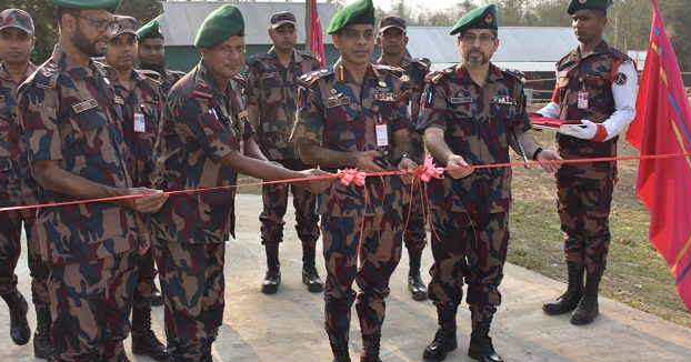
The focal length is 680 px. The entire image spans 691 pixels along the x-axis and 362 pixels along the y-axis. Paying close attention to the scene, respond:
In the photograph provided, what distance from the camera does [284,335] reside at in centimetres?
468

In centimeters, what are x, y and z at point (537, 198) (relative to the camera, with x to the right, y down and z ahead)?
(289, 26, 1029)

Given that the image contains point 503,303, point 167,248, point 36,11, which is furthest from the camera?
point 36,11

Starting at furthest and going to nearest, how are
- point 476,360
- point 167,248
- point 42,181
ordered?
point 476,360 → point 167,248 → point 42,181

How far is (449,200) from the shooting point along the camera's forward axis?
425 centimetres

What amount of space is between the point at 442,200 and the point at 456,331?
35.6 inches

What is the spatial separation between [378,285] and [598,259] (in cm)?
197

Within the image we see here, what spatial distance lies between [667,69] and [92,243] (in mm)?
4150

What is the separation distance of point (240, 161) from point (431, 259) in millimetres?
3441

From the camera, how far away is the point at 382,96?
12.8 feet

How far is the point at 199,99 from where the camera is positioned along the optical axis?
337 cm

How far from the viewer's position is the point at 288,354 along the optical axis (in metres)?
4.37

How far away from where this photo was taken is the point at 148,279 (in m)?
4.49

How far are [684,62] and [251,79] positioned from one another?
48.5 metres

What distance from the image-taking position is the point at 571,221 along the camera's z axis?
513 cm

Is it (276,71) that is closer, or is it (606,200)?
(606,200)

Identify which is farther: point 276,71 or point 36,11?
point 36,11

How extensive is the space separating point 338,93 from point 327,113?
0.13 metres

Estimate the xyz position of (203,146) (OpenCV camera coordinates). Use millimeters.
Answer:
(-715, -177, 3391)

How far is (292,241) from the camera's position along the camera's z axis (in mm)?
7138

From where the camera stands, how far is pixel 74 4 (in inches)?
119

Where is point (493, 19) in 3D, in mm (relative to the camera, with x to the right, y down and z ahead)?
(918, -1001, 4206)

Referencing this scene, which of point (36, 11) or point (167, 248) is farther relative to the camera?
point (36, 11)
